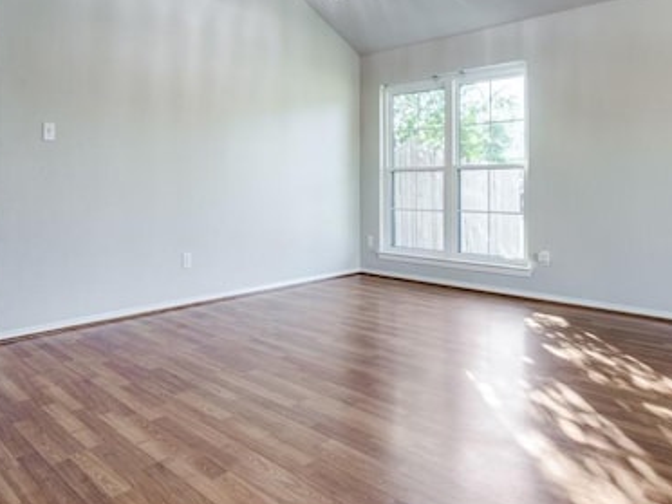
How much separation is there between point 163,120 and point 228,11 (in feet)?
4.01

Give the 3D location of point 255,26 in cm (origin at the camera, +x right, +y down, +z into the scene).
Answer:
(-77, -217, 454)

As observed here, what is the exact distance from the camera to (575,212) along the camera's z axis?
14.4ft

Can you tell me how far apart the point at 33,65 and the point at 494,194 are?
4023 mm

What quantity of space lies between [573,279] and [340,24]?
11.3 feet

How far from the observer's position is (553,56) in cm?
431

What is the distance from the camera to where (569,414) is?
2469 millimetres

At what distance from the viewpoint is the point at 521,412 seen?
247cm

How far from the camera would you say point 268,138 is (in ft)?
15.8

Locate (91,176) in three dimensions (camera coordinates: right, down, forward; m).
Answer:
(-1.80, -0.57, 3.60)

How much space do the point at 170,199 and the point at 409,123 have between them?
2794 millimetres

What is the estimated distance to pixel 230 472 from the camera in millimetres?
1970

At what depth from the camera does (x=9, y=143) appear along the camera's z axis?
125 inches

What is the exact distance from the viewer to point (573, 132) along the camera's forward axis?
4.30m

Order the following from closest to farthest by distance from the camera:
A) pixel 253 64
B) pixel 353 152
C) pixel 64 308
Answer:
pixel 64 308, pixel 253 64, pixel 353 152

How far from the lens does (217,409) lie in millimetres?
2470

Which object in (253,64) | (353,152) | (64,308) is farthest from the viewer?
(353,152)

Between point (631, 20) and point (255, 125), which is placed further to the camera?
point (255, 125)

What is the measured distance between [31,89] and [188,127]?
1.23m

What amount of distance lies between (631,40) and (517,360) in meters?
2.77

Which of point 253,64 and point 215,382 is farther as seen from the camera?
point 253,64

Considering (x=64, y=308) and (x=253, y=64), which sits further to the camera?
(x=253, y=64)

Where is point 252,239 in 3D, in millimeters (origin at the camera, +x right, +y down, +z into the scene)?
(-809, -148, 4812)
